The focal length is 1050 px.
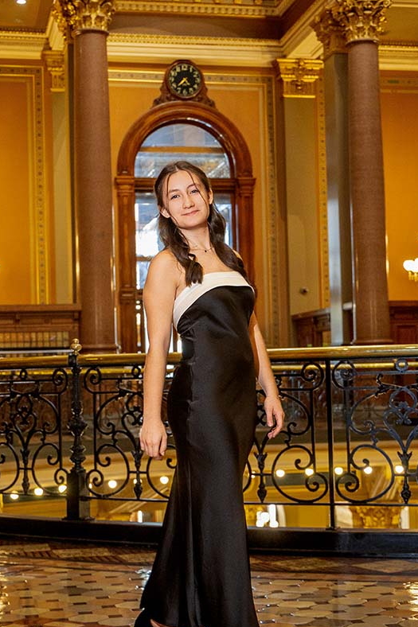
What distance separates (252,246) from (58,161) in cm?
363

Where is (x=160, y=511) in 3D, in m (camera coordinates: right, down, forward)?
(-0.37, 1.52, 8.21)

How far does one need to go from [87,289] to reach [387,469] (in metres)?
4.61

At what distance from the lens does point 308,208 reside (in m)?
18.1

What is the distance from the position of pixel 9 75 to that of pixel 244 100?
405 centimetres

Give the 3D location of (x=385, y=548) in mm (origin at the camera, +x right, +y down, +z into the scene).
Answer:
(1010, 1343, 6082)

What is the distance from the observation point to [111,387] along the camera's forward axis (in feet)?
43.1

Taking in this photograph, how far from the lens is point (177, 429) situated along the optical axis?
12.3ft

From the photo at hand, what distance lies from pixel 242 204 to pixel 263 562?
12617 millimetres

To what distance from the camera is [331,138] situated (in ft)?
48.8

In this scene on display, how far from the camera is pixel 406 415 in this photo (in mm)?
6529

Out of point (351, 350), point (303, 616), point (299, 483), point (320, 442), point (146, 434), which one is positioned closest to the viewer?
point (146, 434)

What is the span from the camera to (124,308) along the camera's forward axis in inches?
688

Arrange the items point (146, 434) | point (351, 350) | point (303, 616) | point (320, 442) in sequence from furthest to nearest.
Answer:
point (320, 442) > point (351, 350) > point (303, 616) > point (146, 434)

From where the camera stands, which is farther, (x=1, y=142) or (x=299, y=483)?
(x=1, y=142)

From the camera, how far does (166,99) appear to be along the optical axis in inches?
702

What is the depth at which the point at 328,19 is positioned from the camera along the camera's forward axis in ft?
48.9

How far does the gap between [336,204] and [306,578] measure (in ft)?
32.5

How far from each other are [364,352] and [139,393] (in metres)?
1.38

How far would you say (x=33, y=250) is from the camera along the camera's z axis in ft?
57.2

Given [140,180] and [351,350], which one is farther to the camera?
[140,180]

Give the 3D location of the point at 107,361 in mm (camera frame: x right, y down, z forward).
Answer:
(-675, 321, 7053)

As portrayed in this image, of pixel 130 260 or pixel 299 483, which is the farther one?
pixel 130 260
